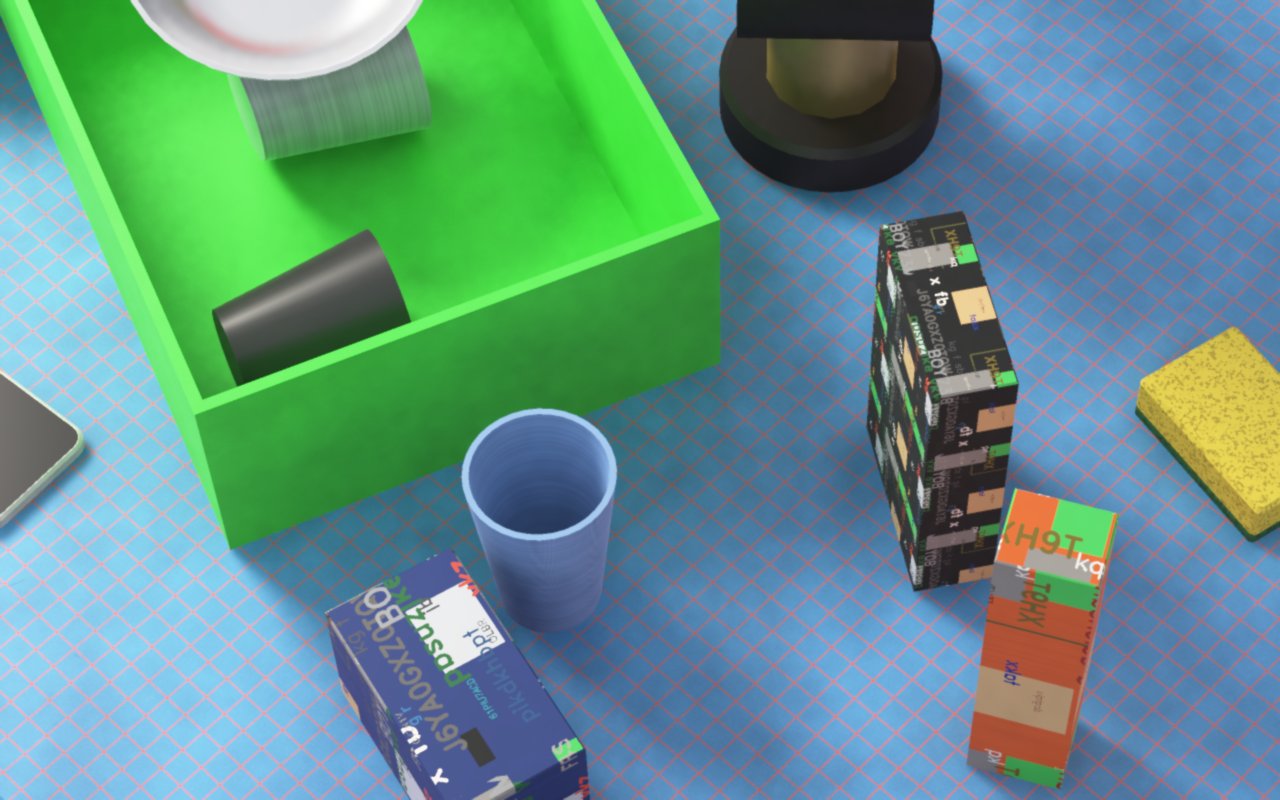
Estimate the distance between the camera and the cup at (311, 310).
(A) 1.50 metres
(B) 0.48 metres
(C) 0.85 metres
Answer: (A)
Estimate the distance between the camera and the box at (939, 399).
(A) 1.35 metres
(B) 2.39 metres
Answer: (A)
How far are the box at (939, 399) and the sponge at (1222, 426) from each other?
(A) 0.21 metres
(B) 0.13 metres
Answer: (A)
From where this photo was taken, how far away is the sponge at (1222, 426)?
(A) 6.58 metres
(B) 3.14 metres
(C) 0.72 metres
(D) 1.50 metres
Answer: (D)
